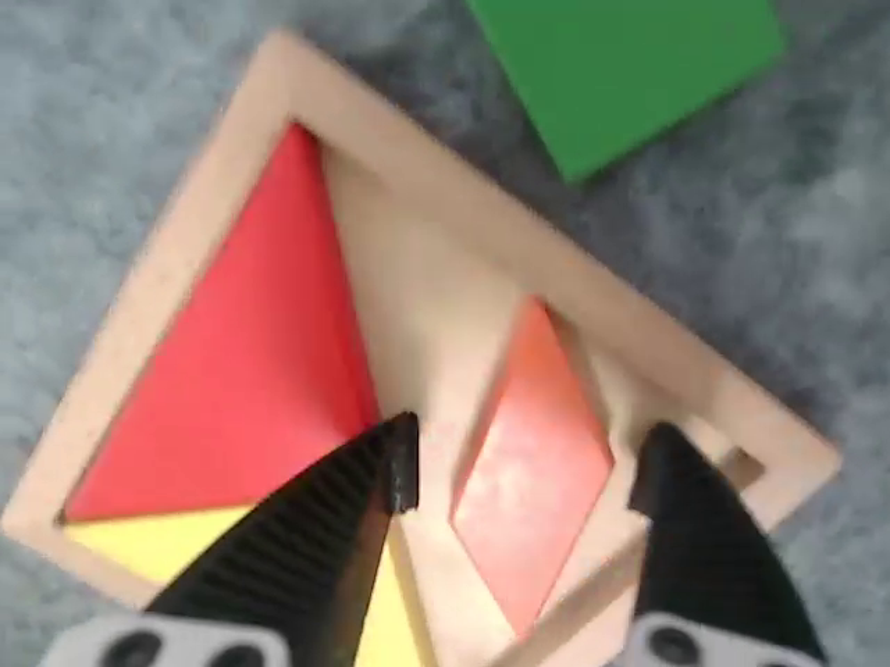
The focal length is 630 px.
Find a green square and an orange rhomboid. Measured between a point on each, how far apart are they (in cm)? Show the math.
Green square: at (625, 63), depth ≈ 9.3 cm
Orange rhomboid: at (536, 480), depth ≈ 12.3 cm
Gap in the image plane ≈ 7.0 cm
Depth gap = 12.3 - 9.3 = 3.0 cm
Straight-line distance = √(gap in the image plane² + depth gap²) = √(7.0² + 3.0²) = 7.6 cm
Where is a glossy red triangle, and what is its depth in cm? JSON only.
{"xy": [237, 363], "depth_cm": 12.2}
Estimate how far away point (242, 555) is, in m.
0.087
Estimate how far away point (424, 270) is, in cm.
11.6
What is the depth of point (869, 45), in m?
0.095
